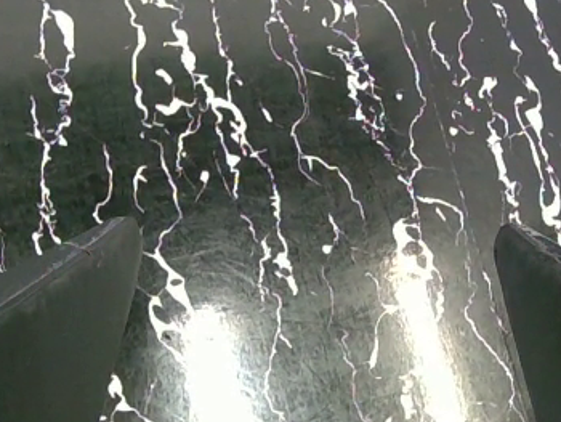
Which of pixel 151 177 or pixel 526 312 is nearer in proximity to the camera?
pixel 526 312

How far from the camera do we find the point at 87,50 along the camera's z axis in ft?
1.24

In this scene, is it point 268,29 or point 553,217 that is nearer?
point 268,29

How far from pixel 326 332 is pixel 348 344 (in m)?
0.02

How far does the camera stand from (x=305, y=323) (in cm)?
39.0

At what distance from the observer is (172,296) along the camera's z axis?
0.37 metres

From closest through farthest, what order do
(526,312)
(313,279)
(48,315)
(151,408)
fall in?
1. (48,315)
2. (526,312)
3. (151,408)
4. (313,279)

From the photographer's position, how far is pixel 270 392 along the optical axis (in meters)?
0.38

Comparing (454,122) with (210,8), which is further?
(454,122)

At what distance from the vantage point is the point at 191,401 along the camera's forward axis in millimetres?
362

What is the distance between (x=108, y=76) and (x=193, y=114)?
55 mm

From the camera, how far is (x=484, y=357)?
1.393 ft

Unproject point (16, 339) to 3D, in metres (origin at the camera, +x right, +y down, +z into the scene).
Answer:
(-0.039, 0.019, 0.097)

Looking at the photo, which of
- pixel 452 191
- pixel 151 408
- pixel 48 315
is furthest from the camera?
pixel 452 191

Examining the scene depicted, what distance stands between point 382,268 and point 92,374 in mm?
304

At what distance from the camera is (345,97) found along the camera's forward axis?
0.43 metres

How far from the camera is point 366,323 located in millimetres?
403

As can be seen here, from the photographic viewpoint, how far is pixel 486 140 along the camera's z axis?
0.46 metres

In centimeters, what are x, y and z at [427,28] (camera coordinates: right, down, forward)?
(11.2, -14.0, 46.1)

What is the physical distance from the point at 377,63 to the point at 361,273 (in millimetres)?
151

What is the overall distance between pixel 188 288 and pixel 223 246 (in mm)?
32

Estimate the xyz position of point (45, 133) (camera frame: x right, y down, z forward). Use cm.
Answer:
(-13.3, -4.4, 36.3)

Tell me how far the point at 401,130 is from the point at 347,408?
0.19 metres
